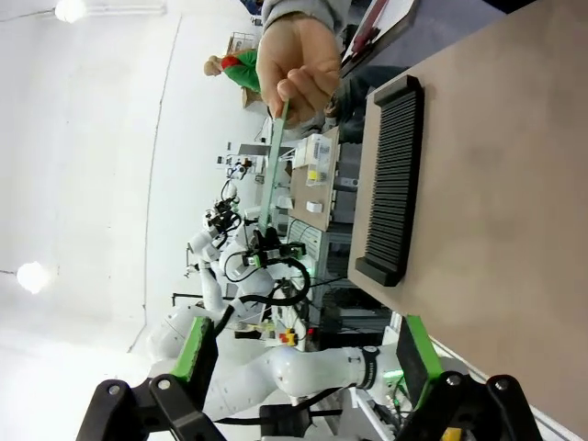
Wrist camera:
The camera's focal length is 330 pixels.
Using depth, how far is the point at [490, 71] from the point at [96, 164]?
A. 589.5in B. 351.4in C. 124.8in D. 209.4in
D. 209.4in
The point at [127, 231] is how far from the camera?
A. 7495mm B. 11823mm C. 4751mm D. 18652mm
C. 4751mm
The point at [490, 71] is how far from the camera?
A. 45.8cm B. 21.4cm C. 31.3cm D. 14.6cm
A. 45.8cm
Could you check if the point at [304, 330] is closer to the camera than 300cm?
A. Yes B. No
A. Yes
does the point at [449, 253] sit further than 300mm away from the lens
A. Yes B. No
A. Yes
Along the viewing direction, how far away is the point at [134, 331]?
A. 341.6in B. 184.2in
B. 184.2in
